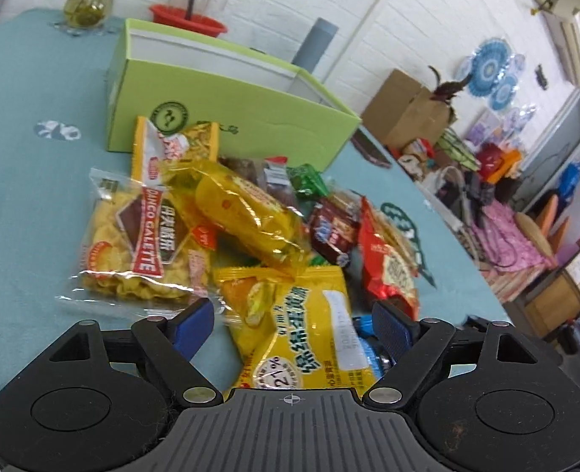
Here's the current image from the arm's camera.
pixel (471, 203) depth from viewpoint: 0.970 meters
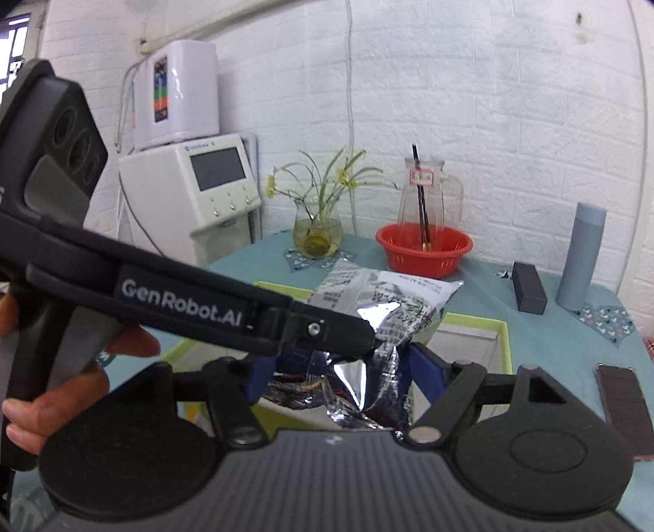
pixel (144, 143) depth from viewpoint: 0.707 meters
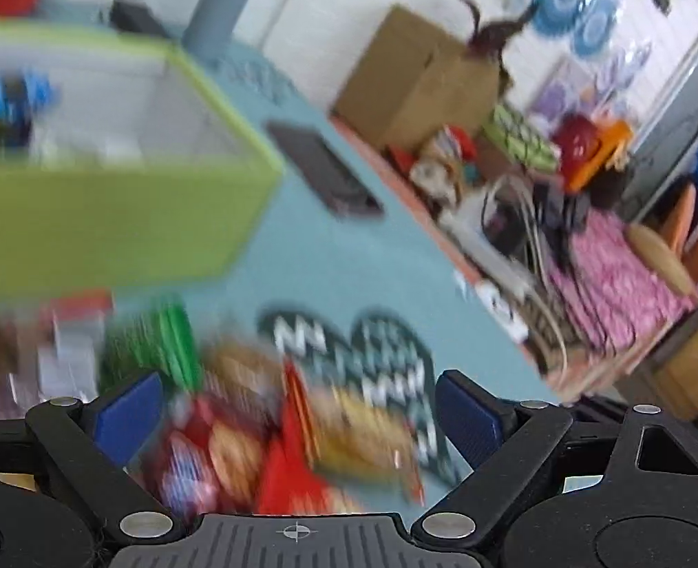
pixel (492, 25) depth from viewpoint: 0.856 meters
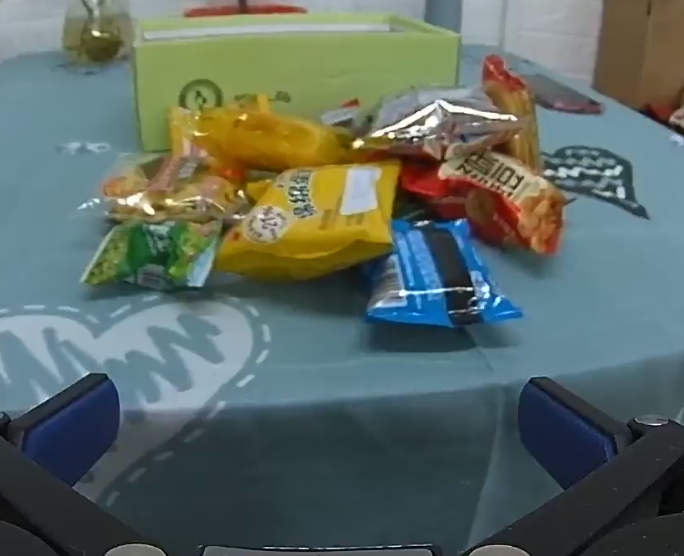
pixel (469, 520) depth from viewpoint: 0.290 meters
